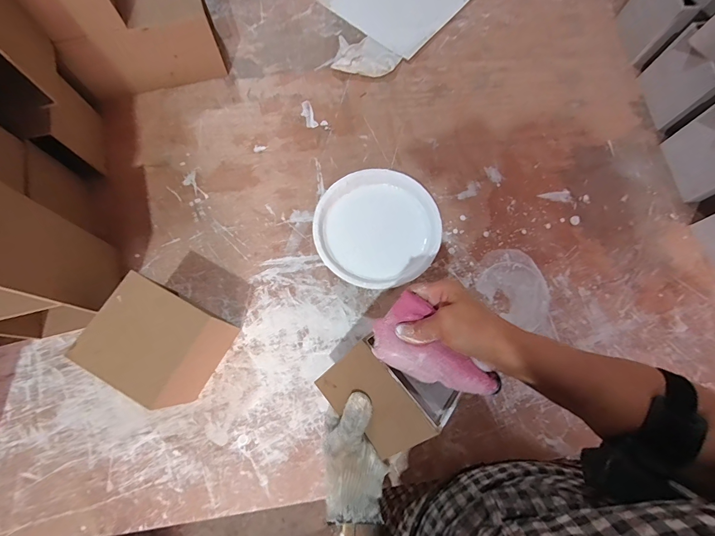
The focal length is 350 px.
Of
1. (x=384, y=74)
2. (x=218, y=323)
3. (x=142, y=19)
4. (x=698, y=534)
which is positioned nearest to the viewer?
(x=698, y=534)

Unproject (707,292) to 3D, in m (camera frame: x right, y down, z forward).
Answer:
(0.516, 0.036, 0.516)

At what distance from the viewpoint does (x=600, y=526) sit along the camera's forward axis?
207 mm

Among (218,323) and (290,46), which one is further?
(290,46)

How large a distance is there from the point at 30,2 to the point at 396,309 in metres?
0.581

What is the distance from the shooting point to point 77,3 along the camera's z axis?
0.451 meters

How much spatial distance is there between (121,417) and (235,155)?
0.409 meters

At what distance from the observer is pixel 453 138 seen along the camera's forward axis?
587mm

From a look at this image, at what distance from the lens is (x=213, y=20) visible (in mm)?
641

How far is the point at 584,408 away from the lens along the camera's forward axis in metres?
0.294

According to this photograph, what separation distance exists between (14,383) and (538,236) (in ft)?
2.490

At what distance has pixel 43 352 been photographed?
1.552 ft

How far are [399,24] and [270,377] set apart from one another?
660 mm

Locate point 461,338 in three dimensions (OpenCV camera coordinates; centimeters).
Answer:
(8.7, 6.0, 29.4)

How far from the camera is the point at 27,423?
446mm

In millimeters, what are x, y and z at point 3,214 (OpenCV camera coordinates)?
(-335, -51, 332)

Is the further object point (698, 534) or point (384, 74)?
point (384, 74)

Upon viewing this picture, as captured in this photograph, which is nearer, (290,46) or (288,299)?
(288,299)

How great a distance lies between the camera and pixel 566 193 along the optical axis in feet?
1.843

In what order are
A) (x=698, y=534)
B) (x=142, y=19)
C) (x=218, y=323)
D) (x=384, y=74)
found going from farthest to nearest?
(x=384, y=74)
(x=142, y=19)
(x=218, y=323)
(x=698, y=534)

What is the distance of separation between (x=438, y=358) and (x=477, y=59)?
0.575 meters

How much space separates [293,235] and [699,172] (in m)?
0.627

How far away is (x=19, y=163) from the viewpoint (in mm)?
417
